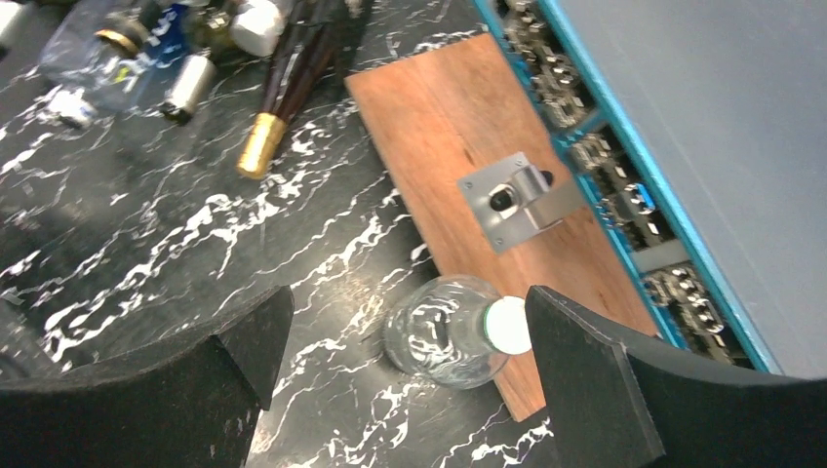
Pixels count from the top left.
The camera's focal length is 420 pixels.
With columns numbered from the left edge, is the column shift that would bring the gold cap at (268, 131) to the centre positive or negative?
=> positive
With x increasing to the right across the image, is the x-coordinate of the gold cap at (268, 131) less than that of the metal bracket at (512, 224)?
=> yes
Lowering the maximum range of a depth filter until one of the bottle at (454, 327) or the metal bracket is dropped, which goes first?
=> the metal bracket
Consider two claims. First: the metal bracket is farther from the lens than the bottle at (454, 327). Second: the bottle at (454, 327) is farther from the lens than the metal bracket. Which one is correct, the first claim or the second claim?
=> the first claim
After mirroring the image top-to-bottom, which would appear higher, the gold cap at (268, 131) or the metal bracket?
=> the metal bracket
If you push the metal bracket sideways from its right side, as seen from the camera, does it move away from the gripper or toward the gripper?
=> toward the gripper
